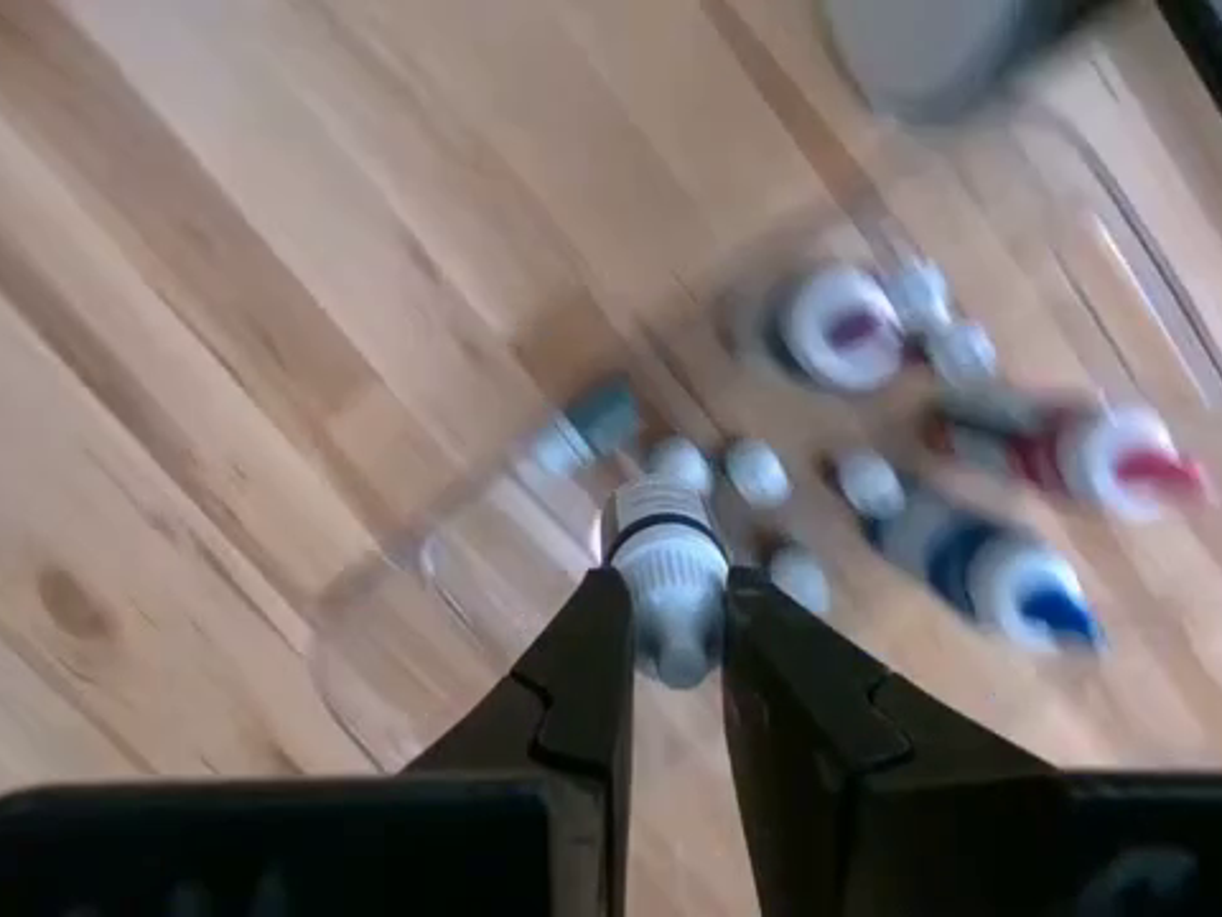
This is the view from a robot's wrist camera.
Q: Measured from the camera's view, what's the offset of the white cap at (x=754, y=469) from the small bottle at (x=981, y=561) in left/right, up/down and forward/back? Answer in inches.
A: 2.5 in to the left / 1.1 in up / 1.3 in forward
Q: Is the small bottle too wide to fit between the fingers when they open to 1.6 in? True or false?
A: false
